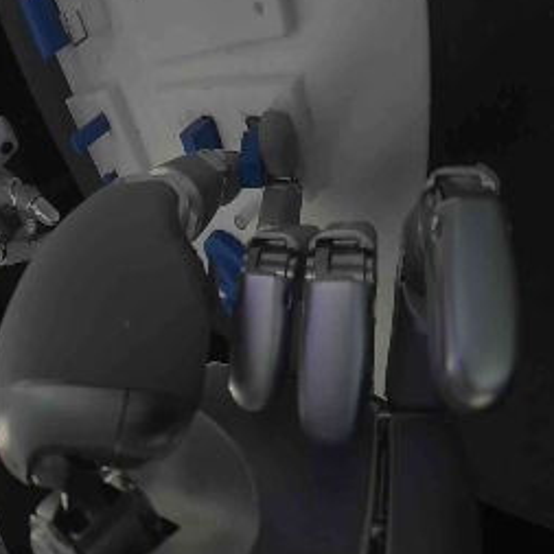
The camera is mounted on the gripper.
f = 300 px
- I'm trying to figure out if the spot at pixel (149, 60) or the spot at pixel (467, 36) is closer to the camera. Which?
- I'd say the spot at pixel (467, 36).
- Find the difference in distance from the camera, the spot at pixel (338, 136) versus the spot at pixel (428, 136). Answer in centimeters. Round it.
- 2 cm behind.
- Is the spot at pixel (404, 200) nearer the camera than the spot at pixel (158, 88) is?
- Yep.
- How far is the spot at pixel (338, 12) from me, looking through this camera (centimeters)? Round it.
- 9 cm, roughly.
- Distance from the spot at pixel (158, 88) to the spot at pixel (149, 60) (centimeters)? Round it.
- That's roughly 2 cm.
